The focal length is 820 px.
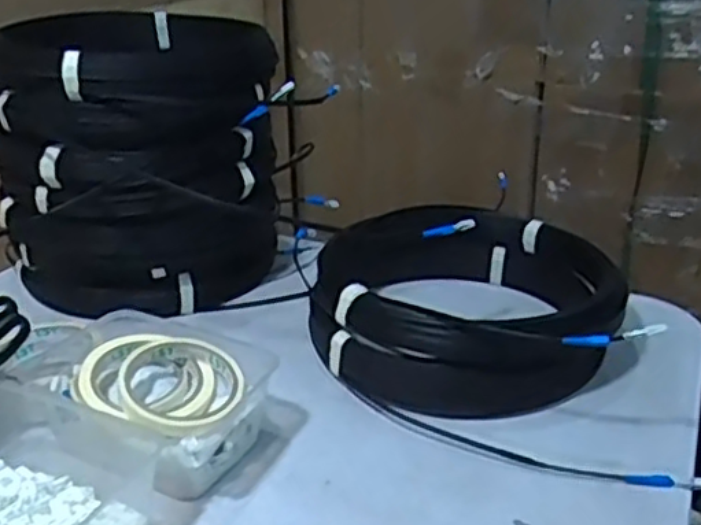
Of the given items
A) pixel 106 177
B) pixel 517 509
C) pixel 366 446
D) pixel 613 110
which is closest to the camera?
pixel 517 509

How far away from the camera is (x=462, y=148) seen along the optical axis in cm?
147.9

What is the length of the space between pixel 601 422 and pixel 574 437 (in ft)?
0.121

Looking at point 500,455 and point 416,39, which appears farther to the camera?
point 416,39

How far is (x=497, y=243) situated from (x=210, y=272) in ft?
1.018

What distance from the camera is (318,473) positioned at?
623 millimetres

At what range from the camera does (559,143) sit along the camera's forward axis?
1.394m

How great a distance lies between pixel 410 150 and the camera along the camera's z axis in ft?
5.028

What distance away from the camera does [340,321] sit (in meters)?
0.697

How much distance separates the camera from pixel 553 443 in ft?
2.090

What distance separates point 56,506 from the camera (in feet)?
1.889

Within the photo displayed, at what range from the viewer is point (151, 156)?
748 mm

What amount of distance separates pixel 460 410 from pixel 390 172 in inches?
36.57

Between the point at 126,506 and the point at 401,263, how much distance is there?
433 mm

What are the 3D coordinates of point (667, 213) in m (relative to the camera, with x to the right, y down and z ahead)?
(0.527, -0.082, 1.356)

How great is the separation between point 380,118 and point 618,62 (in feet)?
1.442

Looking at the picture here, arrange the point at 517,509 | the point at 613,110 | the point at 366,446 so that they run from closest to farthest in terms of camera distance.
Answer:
the point at 517,509
the point at 366,446
the point at 613,110

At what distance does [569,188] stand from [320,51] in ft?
1.726

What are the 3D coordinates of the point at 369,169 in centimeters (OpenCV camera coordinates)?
(3.7, -18.1, 159.1)

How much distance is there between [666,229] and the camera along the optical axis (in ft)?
4.490

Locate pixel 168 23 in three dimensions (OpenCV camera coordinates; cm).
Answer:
(-20.9, -27.4, 94.5)

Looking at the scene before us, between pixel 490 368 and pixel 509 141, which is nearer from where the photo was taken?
pixel 490 368

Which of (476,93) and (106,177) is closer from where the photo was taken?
(106,177)
